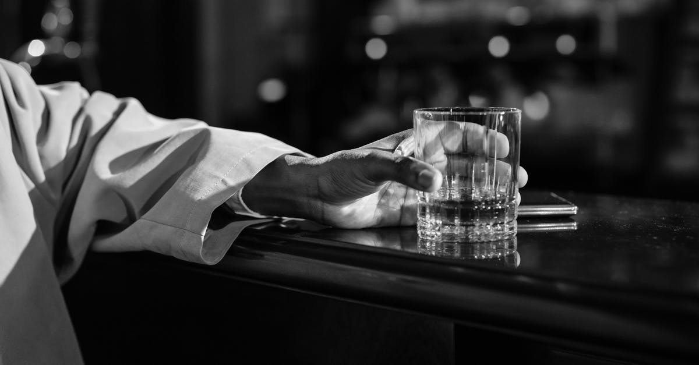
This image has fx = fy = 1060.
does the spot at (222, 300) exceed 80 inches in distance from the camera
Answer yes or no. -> No
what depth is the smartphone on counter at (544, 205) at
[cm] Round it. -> 87 centimetres
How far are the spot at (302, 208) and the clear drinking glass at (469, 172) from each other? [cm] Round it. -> 14 centimetres
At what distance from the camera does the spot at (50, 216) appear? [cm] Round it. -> 89 centimetres
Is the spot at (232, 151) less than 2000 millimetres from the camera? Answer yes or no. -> Yes
